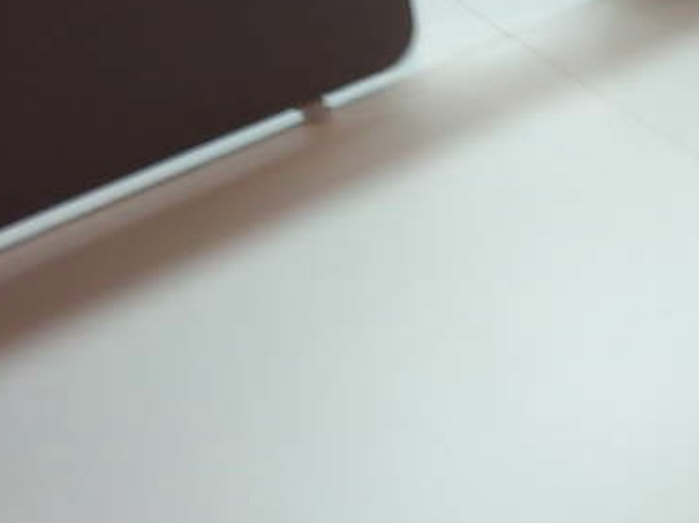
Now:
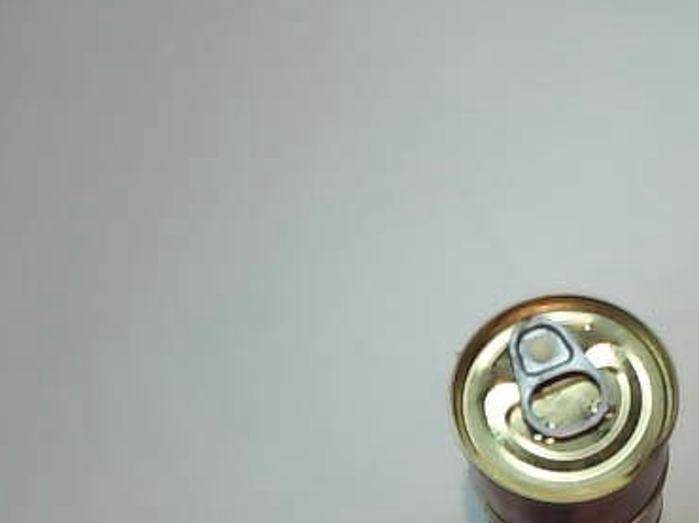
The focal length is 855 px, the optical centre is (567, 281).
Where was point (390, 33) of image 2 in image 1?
[512, 313]
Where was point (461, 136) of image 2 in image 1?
[563, 405]
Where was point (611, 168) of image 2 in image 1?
[680, 441]
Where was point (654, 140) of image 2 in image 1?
out of view
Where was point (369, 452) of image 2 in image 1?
out of view
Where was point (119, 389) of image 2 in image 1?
out of view
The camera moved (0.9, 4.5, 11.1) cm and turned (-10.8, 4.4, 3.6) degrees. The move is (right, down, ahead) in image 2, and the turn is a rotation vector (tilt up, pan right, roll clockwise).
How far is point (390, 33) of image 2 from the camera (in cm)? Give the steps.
In image 1: (512, 313)
Lens distortion: small
With the camera's turn undone = (512, 313) rotated by (10.8, -4.4, -3.6) degrees = (442, 156)
Shift in y = 156 - 33 = 123 px
Pixels from centre = 156 - 281 = -125 px
Depth = (focal length × move down - pixels from centre × move ahead) / shift = (855 × 4.5 - (-125) × 11.1) / 123 = (3847.5 - (-1387.5)) / 123 = 5235 / 123 = 42.6 cm
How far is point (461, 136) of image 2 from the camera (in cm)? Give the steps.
In image 1: (563, 405)
Lens distortion: small
With the camera's turn undone = (563, 405) rotated by (10.8, -4.4, -3.6) degrees = (500, 245)
Shift in y = 245 - 136 = 109 px
Pixels from centre = 245 - 281 = -36 px
Depth = (focal length × move down - pixels from centre × move ahead) / shift = (855 × 4.5 - (-36) × 11.1) / 109 = (3847.5 - (-399.6)) / 109 = 4247.1 / 109 = 39.0 cm
